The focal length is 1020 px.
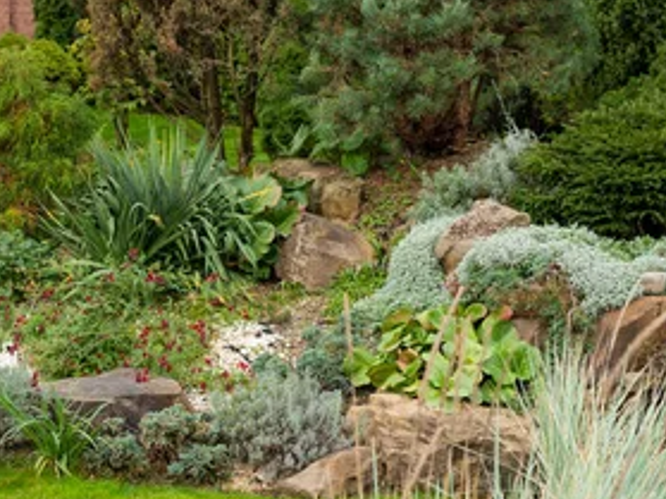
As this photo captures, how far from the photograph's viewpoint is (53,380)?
5.30 meters

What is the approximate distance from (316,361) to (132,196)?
7.36ft

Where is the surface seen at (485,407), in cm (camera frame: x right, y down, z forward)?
(72, 74, 487)

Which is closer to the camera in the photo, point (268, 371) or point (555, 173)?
point (268, 371)

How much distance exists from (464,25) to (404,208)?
142cm

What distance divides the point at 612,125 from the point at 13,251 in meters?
3.95

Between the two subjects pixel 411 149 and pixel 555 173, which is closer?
pixel 555 173

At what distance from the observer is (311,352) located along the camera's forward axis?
5.32 m

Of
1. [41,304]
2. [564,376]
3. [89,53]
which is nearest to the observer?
[564,376]

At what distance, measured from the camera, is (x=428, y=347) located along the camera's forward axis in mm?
5278

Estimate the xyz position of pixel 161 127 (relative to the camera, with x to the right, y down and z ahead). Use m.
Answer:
(-2.04, -1.45, 12.01)

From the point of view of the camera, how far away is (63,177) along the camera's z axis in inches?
285

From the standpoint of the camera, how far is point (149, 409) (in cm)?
482

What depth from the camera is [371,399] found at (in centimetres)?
491

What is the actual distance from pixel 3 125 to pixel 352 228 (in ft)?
8.58

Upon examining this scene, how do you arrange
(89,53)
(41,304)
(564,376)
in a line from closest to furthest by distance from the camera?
1. (564,376)
2. (41,304)
3. (89,53)

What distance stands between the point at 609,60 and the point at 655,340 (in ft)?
12.5

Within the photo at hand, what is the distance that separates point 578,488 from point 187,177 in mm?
4912

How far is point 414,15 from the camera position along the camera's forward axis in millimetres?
7255

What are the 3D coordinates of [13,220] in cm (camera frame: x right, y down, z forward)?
(-222, -20, 698)

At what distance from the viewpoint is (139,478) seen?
4.57m

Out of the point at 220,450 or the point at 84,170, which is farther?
the point at 84,170

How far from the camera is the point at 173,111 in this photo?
8.97 metres
